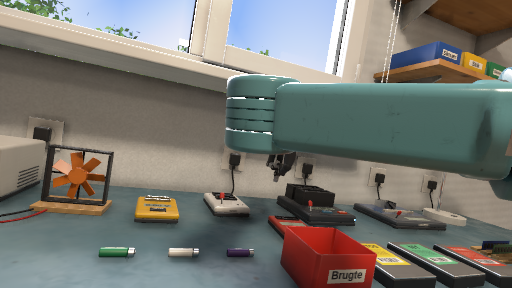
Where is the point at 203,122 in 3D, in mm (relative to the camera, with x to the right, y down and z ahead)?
(-176, -72, 872)

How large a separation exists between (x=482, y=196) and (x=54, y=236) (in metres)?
1.82

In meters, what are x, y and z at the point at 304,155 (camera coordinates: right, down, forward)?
(0.189, 0.045, 1.008)

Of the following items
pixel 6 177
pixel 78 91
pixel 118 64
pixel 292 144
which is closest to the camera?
pixel 292 144

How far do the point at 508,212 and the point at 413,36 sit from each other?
46.45 inches

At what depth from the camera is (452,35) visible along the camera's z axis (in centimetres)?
121.6

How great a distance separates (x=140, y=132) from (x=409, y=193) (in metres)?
1.18

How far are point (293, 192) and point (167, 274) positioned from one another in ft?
1.75

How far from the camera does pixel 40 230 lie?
0.44 metres

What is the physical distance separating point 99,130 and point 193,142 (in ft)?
0.91

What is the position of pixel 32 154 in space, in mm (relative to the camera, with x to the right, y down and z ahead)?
(-532, 25, 617)

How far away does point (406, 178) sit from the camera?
119.3 cm

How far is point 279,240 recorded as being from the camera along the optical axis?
1.888ft

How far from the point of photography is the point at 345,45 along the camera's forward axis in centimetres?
93.0

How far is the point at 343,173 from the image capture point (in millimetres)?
1075

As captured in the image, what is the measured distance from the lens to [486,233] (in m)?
0.98

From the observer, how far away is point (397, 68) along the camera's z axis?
3.193ft

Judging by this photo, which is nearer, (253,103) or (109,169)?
(253,103)

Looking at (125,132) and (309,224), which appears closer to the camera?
(309,224)

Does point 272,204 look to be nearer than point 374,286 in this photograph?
No

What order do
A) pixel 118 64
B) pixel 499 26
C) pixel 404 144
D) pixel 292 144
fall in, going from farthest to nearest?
pixel 499 26, pixel 118 64, pixel 292 144, pixel 404 144

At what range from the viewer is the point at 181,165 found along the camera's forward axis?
859 mm

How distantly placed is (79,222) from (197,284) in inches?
11.62
